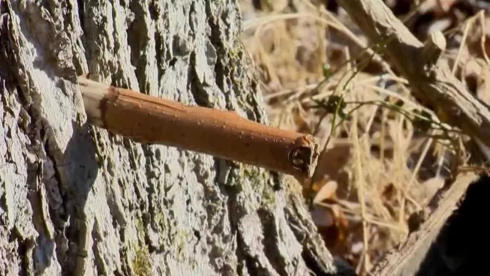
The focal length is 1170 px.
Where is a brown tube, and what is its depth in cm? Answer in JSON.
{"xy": [198, 130], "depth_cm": 46.5}
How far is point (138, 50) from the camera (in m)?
0.530
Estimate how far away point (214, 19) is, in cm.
57.5
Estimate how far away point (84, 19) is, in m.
0.496
